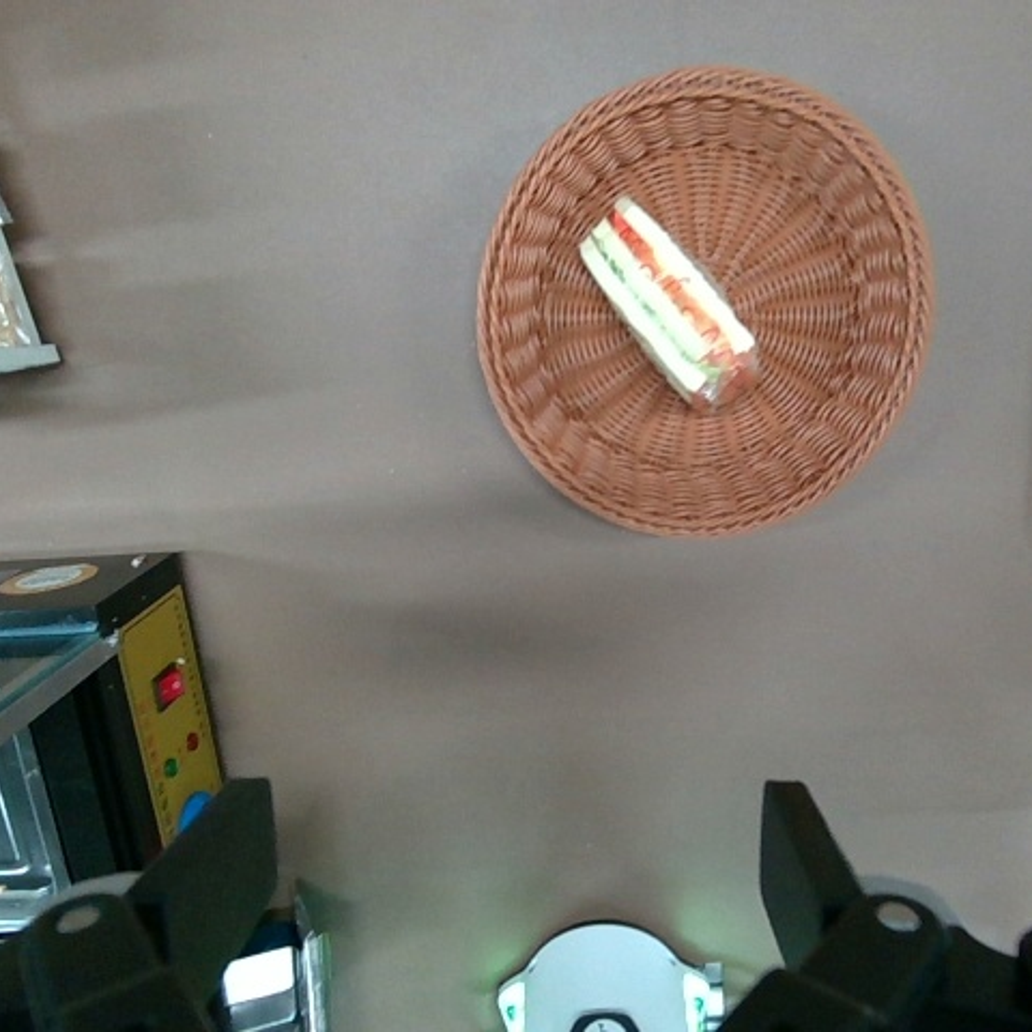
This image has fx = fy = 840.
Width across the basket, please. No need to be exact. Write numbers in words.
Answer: Twenty-nine centimetres.
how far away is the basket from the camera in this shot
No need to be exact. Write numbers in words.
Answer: Fifty-seven centimetres.
